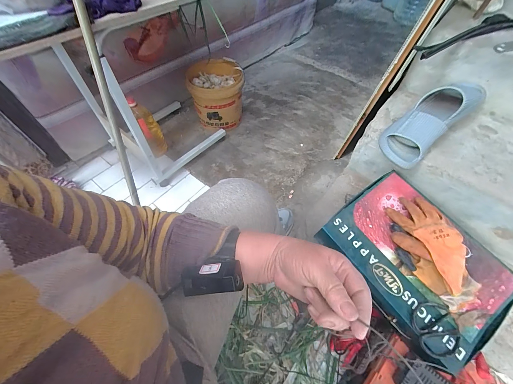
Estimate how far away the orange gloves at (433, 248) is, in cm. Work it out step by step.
Edges: (386, 208), (461, 292)
Physical size across the view ≈ 26.0 cm
Size in the image = √((461 − 386)² + (292 − 208)²) = 113 px
Focal length ≈ 230 px
Depth = focal length × physical size ÷ size in the image = 230 × 26.0 ÷ 113 = 52.9 cm
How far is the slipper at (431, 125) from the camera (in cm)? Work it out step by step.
Edges: (393, 163), (477, 84)
Physical size across the view ≈ 29.4 cm
Size in the image = √((477 − 393)² + (163 − 84)²) = 115 px
Depth = focal length × physical size ÷ size in the image = 230 × 29.4 ÷ 115 = 58.8 cm
